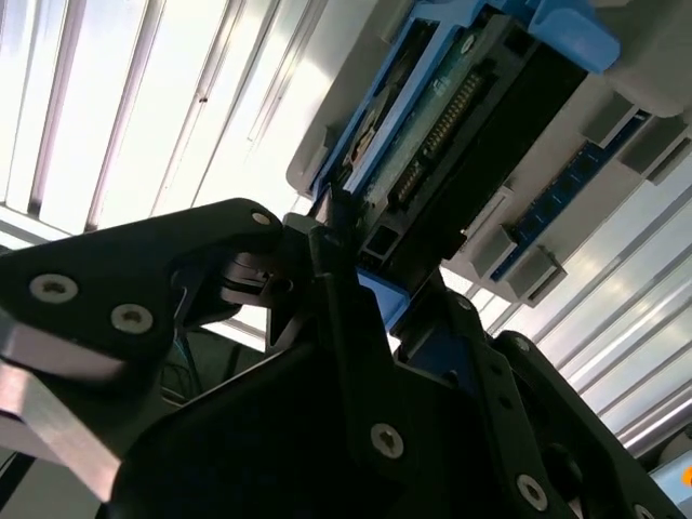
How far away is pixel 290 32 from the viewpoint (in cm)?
24.8

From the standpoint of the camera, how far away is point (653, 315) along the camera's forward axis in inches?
13.76

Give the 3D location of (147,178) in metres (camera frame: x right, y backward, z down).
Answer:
(-0.137, -0.296, -0.054)

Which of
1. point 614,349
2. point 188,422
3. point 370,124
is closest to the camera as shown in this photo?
point 188,422

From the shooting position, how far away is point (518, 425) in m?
0.09

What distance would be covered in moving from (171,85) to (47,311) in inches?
9.35

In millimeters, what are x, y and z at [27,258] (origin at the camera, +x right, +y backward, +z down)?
(-54, -72, 0)

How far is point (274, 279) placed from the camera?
11.5 centimetres

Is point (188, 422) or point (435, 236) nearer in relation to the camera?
point (188, 422)

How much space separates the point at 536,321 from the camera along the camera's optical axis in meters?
0.36

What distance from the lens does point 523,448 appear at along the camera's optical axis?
3.19 inches

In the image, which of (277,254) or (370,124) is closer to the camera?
(277,254)

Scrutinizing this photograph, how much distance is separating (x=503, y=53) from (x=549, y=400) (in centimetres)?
8.7

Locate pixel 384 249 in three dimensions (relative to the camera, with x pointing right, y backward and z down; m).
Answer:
(0.012, -0.127, -0.002)

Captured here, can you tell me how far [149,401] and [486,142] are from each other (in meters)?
0.10

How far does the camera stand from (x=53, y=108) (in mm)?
272

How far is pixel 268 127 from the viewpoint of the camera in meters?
0.28

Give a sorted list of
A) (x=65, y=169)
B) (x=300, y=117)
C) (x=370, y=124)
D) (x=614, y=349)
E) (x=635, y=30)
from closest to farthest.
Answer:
(x=635, y=30), (x=370, y=124), (x=300, y=117), (x=65, y=169), (x=614, y=349)

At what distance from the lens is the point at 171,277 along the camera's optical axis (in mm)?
84

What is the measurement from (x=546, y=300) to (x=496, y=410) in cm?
29.0

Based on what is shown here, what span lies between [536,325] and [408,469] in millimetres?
331

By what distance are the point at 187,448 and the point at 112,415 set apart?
0.01 m

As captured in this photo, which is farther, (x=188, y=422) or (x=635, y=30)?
(x=635, y=30)
